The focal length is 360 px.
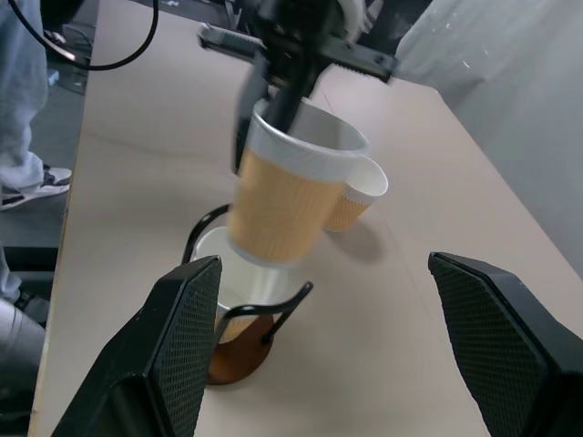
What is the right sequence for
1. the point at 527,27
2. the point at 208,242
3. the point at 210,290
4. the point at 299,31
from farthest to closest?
the point at 527,27 → the point at 208,242 → the point at 299,31 → the point at 210,290

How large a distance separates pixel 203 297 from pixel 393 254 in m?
0.432

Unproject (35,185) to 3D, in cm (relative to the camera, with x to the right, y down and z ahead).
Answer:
(-82.3, -10.9, 116.7)

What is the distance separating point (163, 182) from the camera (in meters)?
0.412

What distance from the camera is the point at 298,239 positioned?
0.210 metres

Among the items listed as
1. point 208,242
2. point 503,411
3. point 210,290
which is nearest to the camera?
point 503,411

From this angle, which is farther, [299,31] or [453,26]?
[453,26]

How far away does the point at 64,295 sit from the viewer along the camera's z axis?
0.293m

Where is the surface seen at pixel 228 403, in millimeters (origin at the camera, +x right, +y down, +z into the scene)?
(-47, 149, 287)

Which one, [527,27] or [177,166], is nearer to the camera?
[177,166]

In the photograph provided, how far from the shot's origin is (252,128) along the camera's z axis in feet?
0.603

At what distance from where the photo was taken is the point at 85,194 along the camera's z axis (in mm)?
361

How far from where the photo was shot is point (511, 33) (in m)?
0.904

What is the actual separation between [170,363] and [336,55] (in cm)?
17.5

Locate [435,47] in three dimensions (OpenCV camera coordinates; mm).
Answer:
(451, -517, 1080)

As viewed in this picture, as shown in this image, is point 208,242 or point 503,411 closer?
point 503,411

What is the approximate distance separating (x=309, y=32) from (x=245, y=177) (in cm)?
8.2

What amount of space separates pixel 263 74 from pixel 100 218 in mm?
237

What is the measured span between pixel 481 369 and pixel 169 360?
6.6 cm

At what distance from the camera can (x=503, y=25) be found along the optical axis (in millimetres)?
920

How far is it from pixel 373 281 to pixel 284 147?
1.019 ft

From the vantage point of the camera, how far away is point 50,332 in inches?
10.78

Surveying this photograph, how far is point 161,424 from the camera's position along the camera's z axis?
63 millimetres
